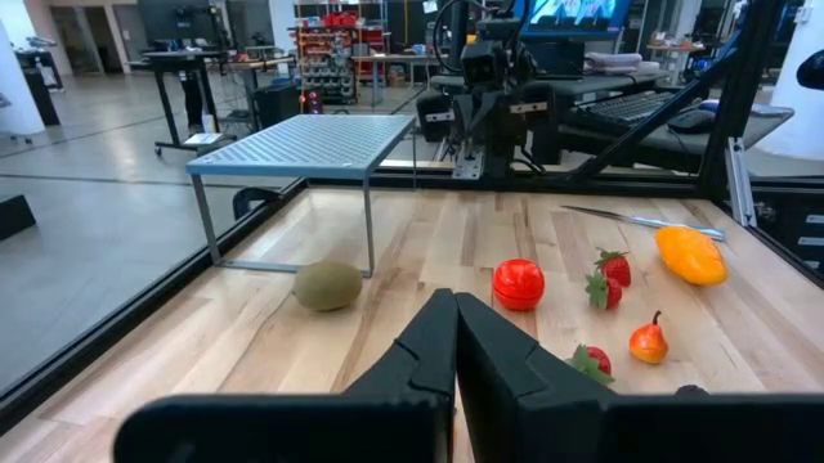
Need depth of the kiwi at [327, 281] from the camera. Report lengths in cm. Roughly 39.4 cm.
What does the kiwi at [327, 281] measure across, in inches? I'd say 2.5 in.
